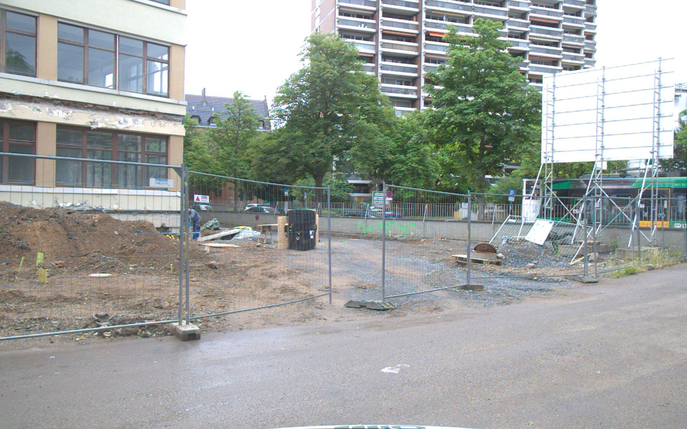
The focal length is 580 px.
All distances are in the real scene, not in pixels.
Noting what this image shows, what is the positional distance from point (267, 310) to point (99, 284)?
14.1 ft

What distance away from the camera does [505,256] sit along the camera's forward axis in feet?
55.4

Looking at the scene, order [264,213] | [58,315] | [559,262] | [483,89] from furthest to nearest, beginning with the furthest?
[264,213] → [483,89] → [559,262] → [58,315]

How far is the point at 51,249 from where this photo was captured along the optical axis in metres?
14.1

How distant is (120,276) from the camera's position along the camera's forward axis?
12514 mm

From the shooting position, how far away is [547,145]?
78.0ft

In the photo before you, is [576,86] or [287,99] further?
[287,99]

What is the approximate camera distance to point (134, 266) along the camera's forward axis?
563 inches

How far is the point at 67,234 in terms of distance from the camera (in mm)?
14599

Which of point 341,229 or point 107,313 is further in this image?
point 341,229

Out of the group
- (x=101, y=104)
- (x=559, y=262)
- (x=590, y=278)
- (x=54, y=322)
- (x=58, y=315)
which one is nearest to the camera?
(x=54, y=322)

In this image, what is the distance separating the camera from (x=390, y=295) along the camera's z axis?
1145 cm

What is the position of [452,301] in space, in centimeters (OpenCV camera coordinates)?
(191, 159, 1064)

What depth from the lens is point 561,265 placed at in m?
16.8

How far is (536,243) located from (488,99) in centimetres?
953

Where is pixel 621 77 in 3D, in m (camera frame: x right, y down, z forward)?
(10.33, -4.84, 21.92)

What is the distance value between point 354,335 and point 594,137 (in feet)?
60.7

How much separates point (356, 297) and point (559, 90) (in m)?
16.4

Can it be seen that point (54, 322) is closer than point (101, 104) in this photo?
Yes

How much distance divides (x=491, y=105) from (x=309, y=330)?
24407 millimetres

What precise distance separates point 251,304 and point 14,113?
1861 centimetres

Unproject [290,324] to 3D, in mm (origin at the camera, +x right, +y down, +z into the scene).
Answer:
(-822, 1499, 8010)

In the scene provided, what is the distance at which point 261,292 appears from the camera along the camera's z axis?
35.6ft
